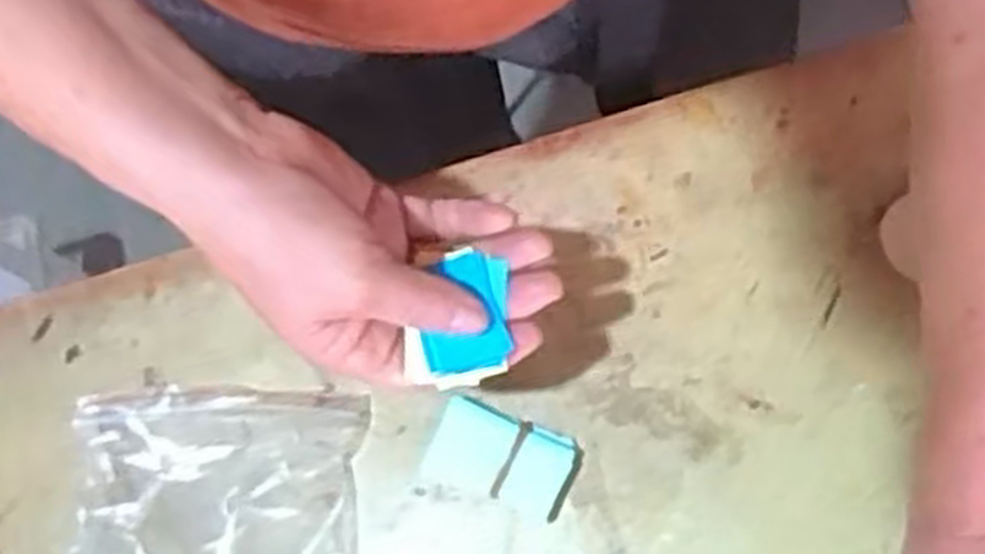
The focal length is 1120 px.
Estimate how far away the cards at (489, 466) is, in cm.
49.6
